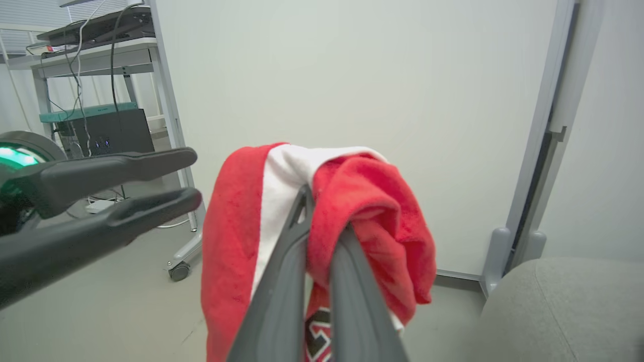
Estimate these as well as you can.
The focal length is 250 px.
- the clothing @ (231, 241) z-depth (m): 0.106
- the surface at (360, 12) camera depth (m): 0.530
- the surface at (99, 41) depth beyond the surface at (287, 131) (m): 0.189
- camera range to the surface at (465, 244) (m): 0.661
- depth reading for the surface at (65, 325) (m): 0.658
